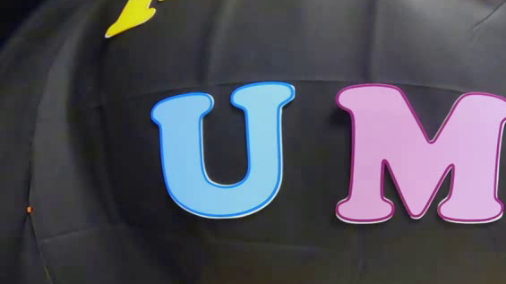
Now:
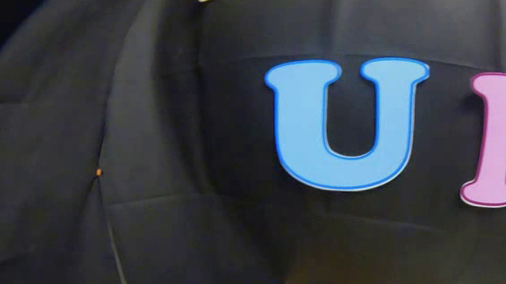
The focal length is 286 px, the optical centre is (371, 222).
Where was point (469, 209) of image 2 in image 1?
[349, 226]
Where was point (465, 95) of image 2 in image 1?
[332, 111]
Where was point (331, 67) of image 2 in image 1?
[205, 98]
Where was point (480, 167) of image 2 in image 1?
[352, 184]
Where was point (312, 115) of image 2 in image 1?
[191, 147]
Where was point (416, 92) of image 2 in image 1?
[283, 114]
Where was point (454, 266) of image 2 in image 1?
[348, 283]
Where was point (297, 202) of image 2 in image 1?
[191, 231]
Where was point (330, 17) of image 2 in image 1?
[208, 47]
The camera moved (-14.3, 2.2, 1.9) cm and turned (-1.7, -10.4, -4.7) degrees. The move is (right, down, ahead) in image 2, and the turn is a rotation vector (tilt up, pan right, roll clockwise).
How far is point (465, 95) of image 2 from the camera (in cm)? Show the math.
In image 1: (332, 111)
Lens distortion: too large to triangulate
Depth by eye ~ 46.9 cm
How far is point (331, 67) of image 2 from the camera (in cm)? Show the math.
In image 1: (205, 98)
Lens distortion: too large to triangulate
Depth by eye ~ 48.2 cm
